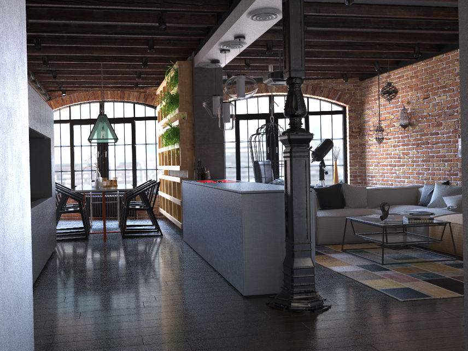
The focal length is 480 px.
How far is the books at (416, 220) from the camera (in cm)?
509.4
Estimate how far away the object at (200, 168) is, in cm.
662.7
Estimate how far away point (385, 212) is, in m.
4.901
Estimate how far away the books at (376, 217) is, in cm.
537.7
